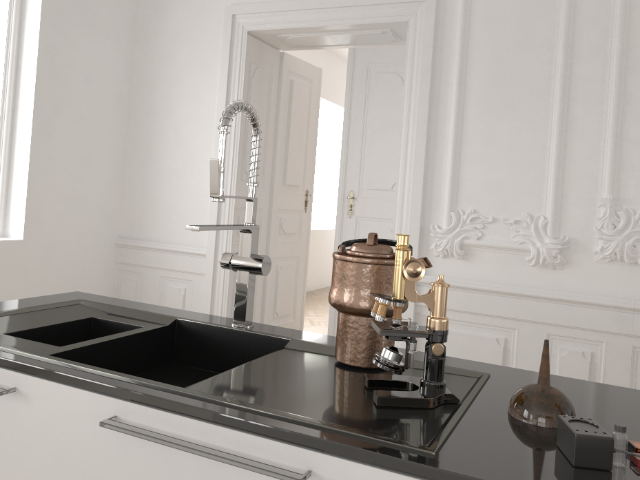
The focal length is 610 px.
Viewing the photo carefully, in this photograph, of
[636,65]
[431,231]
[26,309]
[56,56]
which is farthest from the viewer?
[56,56]

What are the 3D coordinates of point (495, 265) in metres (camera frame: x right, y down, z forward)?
(1.04, 0.15, 3.65)

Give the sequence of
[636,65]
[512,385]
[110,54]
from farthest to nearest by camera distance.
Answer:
[110,54] → [636,65] → [512,385]

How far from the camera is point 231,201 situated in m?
4.39

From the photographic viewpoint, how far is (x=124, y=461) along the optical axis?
3.46 feet

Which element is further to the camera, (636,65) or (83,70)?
(83,70)

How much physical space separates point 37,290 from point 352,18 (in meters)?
2.82

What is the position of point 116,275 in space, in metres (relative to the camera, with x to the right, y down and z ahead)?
(-1.61, 0.28, 4.84)

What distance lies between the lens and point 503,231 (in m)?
3.62

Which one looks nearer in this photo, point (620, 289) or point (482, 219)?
point (620, 289)

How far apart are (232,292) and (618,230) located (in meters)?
2.63

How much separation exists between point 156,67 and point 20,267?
70.3 inches

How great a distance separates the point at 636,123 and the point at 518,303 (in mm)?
1189

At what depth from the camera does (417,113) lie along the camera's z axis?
3760mm

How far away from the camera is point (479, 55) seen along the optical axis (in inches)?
143

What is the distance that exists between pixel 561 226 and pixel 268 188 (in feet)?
7.55

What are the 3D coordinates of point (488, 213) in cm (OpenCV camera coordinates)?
(101, -16, 365)

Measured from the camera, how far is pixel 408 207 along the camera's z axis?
383 centimetres

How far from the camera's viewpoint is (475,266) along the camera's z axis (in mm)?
3694

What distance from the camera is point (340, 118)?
9.19 metres

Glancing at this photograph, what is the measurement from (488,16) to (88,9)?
280cm

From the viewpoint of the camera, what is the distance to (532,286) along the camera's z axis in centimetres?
356

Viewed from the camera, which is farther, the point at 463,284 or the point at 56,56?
the point at 56,56
